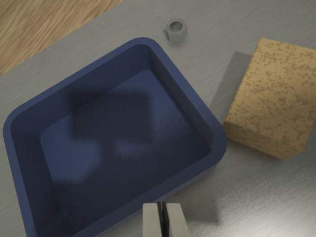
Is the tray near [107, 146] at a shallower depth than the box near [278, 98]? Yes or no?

no

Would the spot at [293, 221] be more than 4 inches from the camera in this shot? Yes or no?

yes

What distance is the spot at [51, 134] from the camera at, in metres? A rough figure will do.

0.19 metres

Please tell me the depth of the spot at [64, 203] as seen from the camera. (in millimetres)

168 millimetres

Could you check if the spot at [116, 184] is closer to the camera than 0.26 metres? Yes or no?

yes

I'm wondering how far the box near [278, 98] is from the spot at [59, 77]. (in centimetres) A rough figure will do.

20 centimetres

